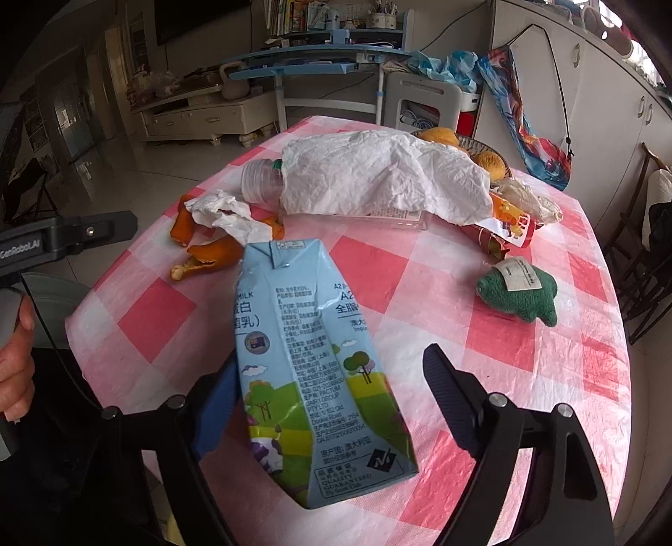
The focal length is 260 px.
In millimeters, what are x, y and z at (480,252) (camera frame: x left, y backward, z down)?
(-120, -190, -25)

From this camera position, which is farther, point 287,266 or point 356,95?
point 356,95

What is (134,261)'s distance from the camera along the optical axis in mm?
180

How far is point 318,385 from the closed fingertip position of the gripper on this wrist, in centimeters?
3.6

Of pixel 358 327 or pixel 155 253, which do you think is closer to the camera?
pixel 358 327

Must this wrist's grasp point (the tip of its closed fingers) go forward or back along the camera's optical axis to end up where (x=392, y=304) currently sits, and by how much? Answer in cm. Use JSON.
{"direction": "forward", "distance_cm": 3.0}

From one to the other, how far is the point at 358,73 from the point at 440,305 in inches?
55.15

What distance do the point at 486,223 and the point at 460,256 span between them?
0.04 meters

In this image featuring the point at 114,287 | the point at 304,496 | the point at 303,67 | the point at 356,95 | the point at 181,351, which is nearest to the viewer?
the point at 304,496

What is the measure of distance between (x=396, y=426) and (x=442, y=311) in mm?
93

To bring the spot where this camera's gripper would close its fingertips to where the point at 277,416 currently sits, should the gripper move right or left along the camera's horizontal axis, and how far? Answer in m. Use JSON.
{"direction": "left", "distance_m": 0.023}

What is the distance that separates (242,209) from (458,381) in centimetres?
17.6

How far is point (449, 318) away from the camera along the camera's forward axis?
15.2cm

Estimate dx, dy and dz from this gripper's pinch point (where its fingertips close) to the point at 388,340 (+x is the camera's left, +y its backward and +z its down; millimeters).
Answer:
(-29, -15, -3)

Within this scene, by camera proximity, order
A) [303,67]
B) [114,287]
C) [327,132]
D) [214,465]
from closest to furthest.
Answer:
[214,465], [114,287], [327,132], [303,67]

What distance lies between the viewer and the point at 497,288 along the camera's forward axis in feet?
0.47

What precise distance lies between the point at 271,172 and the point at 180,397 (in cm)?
17.2

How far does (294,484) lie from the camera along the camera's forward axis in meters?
0.07

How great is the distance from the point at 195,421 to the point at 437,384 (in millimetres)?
91

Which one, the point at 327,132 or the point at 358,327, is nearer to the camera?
the point at 358,327

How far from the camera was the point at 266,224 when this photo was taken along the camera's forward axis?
17.4 cm

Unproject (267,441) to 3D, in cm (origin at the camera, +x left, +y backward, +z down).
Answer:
(2.6, -8.1, 5.9)

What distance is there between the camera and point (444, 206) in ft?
0.47

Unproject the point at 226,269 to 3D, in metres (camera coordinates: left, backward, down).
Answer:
(0.079, -0.176, -0.009)

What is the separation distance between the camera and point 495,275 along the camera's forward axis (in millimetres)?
148

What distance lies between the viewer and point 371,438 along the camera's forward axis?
8.0 cm

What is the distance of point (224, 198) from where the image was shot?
0.18 m
